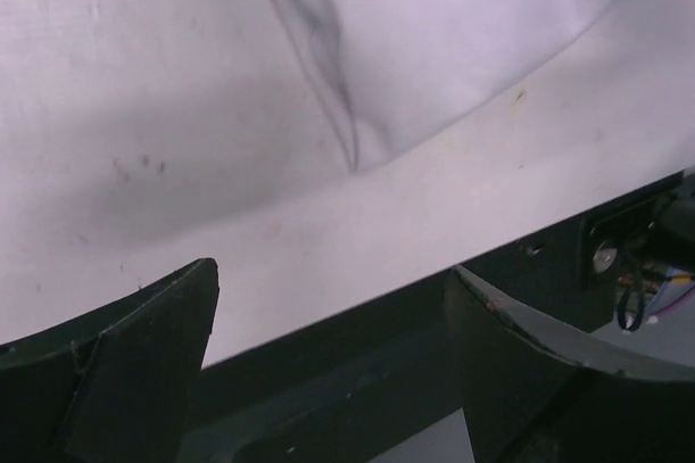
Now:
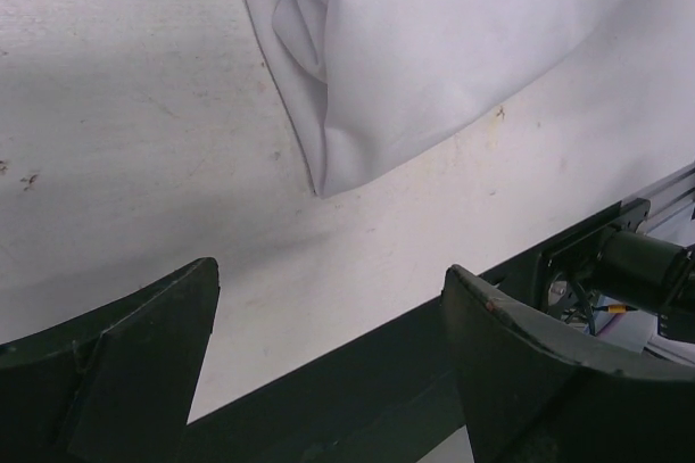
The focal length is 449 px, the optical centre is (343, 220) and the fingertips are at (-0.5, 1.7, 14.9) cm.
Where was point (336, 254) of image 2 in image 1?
[374, 217]
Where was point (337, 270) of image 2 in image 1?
[376, 230]
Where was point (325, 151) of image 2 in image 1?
[356, 138]
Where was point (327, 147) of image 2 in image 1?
[356, 134]
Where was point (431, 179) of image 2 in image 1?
[456, 154]
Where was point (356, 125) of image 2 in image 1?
[373, 119]
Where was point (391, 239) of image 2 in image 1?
[423, 206]
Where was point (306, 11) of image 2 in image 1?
[328, 41]
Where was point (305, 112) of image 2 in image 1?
[338, 110]
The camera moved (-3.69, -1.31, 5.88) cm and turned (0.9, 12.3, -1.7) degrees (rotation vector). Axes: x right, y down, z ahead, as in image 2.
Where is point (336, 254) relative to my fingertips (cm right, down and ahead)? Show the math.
In image 1: (374, 217)
Lens distortion: small
Without the rotation = (374, 217) rotated by (-0.9, -12.3, 1.7) degrees = (277, 224)
Parallax in x = 277 - 336 = -59 px
Pixels from centre = 277 - 343 = -66 px
Depth = (focal length · move right - pixels from centre · move ahead) / parallax = (449 · (-3.69) - (-66) · 5.88) / (-59) = (-1656.81 - (-388.08)) / (-59) = -1268.73 / (-59) = 21.5 cm
Right of the camera = (x - centre x) · depth / focal length = (336 - 343) · 21.5 / 449 = -0.3 cm
Down from the camera = (y - centre y) · depth / focal length = (254 - 220) · 21.5 / 449 = 1.6 cm
From the fingertips = (right, down, depth) - fingertips = (-0.3, 1.6, 21.5) - (-0.5, 1.7, 14.9) = (0.2, -0.1, 6.6) cm
Between the fingers? no
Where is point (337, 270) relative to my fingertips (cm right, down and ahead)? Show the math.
In image 1: (376, 230)
Lens distortion: small
Without the rotation = (376, 230) rotated by (-0.9, -12.3, 1.7) degrees = (279, 237)
Parallax in x = 279 - 337 = -58 px
Pixels from centre = 279 - 343 = -64 px
Depth = (focal length · move right - pixels from centre · move ahead) / parallax = (449 · (-3.69) - (-64) · 5.88) / (-58) = (-1656.81 - (-376.32)) / (-58) = -1280.49 / (-58) = 22.1 cm
Right of the camera = (x - centre x) · depth / focal length = (337 - 343) · 22.1 / 449 = -0.3 cm
Down from the camera = (y - centre y) · depth / focal length = (270 - 220) · 22.1 / 449 = 2.5 cm
From the fingertips = (right, down, depth) - fingertips = (-0.3, 2.5, 22.1) - (-0.5, 1.7, 14.9) = (0.2, 0.8, 7.2) cm
Between the fingers? no
